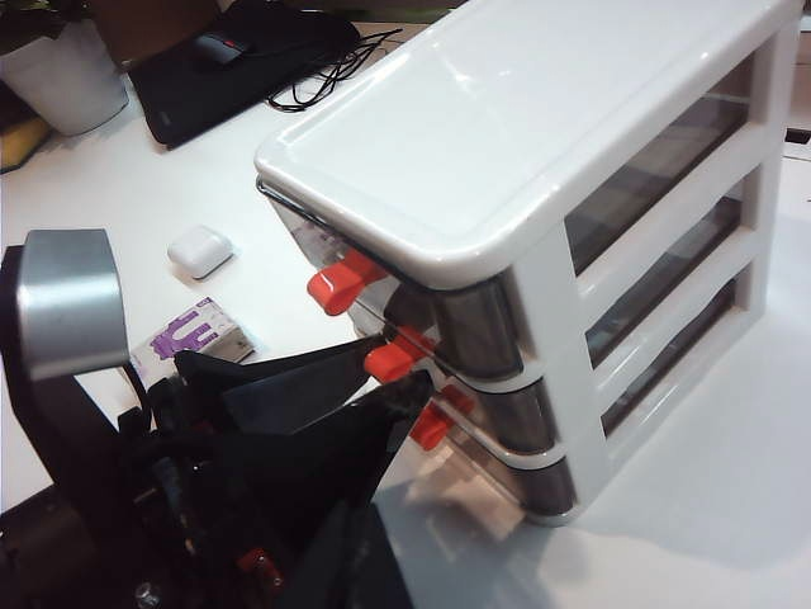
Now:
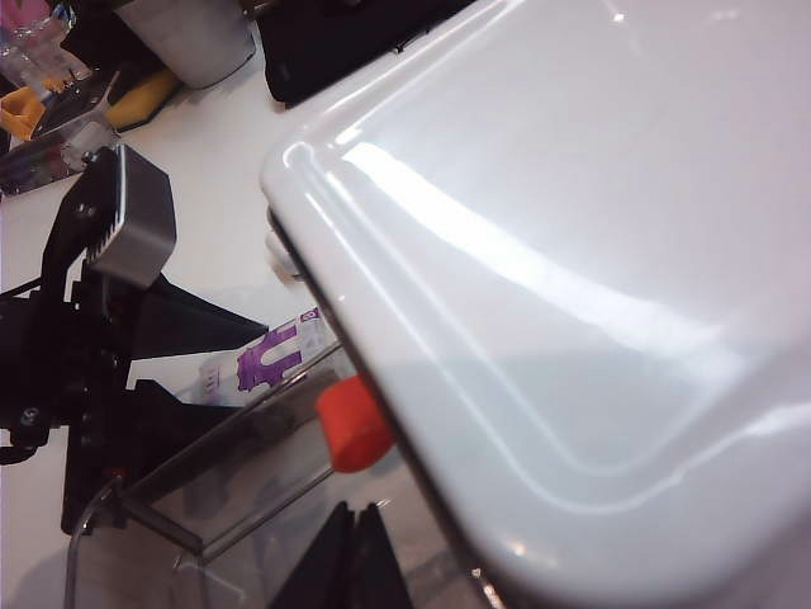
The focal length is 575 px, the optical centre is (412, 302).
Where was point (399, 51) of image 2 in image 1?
[270, 101]
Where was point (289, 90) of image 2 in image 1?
[170, 134]
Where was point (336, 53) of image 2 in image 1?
[213, 103]
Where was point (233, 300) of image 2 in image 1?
[140, 302]
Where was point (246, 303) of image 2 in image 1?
[153, 304]
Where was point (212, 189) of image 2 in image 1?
[102, 219]
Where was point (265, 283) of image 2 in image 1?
[169, 287]
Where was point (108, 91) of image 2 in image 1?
out of view
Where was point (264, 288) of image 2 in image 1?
[168, 290]
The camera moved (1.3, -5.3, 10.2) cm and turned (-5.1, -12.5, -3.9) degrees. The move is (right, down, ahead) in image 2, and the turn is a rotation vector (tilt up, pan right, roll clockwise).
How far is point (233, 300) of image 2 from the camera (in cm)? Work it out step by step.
Same point in image 1: (140, 302)
Lens distortion: small
With the camera's turn undone = (140, 302) rotated by (5.1, 12.5, 3.9) degrees = (282, 239)
Parallax in y = 239 - 300 = -61 px
Pixels from centre = 239 - 302 = -63 px
Depth = (focal length · move down - pixels from centre · move ahead) / parallax = (575 · (-5.3) - (-63) · 10.2) / (-61) = (-3047.5 - (-642.6)) / (-61) = -2404.9 / (-61) = 39.4 cm
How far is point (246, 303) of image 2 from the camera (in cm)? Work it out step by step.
Same point in image 1: (153, 304)
Lens distortion: small
With the camera's turn undone = (153, 304) rotated by (5.1, 12.5, 3.9) degrees = (294, 242)
Parallax in y = 242 - 303 = -61 px
Pixels from centre = 242 - 302 = -60 px
Depth = (focal length · move down - pixels from centre · move ahead) / parallax = (575 · (-5.3) - (-60) · 10.2) / (-61) = (-3047.5 - (-612)) / (-61) = -2435.5 / (-61) = 39.9 cm
